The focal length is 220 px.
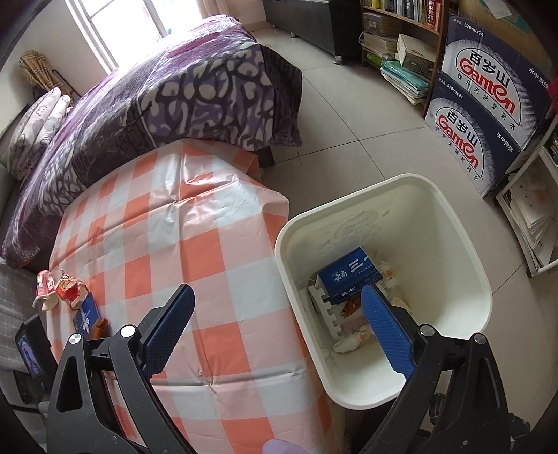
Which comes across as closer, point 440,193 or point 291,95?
point 440,193

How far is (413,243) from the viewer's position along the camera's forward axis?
0.309 m

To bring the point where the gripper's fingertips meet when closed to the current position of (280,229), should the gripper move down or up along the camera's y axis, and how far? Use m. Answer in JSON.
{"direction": "up", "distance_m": 0.035}

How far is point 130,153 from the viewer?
38.2 cm

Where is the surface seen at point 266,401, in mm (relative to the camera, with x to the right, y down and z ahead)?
(-12, 174, 164)

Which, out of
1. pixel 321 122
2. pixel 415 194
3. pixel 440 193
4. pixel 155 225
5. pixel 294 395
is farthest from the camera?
pixel 321 122

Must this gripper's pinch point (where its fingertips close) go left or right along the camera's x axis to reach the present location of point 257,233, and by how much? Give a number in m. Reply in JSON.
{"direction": "left", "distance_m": 0.026}

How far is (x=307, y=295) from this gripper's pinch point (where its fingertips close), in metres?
0.306

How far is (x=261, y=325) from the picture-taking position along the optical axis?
19.9 cm

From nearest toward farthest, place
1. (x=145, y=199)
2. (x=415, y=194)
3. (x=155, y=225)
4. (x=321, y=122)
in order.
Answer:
(x=415, y=194)
(x=155, y=225)
(x=145, y=199)
(x=321, y=122)

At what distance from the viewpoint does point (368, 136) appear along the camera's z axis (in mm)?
612

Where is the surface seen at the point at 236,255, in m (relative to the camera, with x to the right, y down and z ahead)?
(-0.047, 0.031, 0.234)

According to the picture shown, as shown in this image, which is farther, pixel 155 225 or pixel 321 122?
pixel 321 122

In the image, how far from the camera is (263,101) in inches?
14.57

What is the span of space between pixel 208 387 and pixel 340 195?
506 millimetres

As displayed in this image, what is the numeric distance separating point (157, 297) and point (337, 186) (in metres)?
0.490

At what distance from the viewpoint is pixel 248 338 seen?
0.196 m

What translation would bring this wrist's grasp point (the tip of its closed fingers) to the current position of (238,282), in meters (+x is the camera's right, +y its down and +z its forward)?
(-0.045, 0.021, 0.093)

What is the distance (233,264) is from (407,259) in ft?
1.029

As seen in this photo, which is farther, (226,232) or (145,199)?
(145,199)

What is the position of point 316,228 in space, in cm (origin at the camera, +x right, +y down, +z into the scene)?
(4.5, 0.1, 25.8)

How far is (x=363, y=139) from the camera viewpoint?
610mm

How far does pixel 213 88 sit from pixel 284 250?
0.338m

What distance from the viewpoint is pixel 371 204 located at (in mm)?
259

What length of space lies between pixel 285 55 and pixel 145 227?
1300mm

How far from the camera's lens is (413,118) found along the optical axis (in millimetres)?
619

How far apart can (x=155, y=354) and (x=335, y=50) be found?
119.9 centimetres
